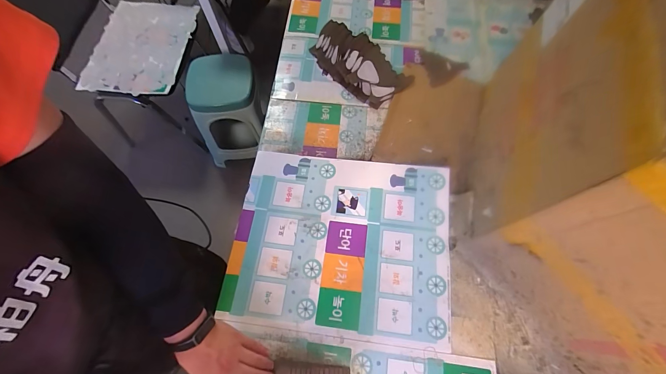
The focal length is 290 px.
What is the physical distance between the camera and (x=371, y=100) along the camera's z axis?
772mm

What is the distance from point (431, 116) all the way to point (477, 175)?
0.199 m

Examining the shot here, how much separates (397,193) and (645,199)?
1.360ft

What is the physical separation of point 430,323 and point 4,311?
0.580 m

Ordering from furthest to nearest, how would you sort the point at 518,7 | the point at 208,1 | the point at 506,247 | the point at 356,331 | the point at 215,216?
1. the point at 215,216
2. the point at 208,1
3. the point at 518,7
4. the point at 356,331
5. the point at 506,247

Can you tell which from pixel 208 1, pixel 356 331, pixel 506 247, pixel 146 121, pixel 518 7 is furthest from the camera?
pixel 146 121

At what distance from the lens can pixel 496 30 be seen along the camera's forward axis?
0.891m

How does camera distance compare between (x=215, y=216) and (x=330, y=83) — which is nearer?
(x=330, y=83)

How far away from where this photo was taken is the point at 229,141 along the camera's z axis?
5.606ft

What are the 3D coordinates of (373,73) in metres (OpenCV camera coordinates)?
(0.109, -0.306, 0.775)

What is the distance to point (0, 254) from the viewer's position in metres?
0.232

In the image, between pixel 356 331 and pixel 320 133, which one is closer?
pixel 356 331

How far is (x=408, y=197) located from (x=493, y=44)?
57.8cm

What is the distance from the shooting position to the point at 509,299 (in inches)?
20.79

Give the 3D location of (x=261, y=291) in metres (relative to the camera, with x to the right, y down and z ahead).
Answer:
(-0.144, 0.213, 0.584)

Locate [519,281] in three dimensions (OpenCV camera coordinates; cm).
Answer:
(31.4, 15.9, 48.4)

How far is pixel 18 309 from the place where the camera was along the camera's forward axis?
9.99 inches

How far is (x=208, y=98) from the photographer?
1.276 meters

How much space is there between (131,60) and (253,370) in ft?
4.604

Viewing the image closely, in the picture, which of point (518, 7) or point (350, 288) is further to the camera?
point (518, 7)

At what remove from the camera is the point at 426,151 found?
704mm

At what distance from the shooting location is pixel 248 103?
1.197 metres

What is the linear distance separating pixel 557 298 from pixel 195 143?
5.009 feet
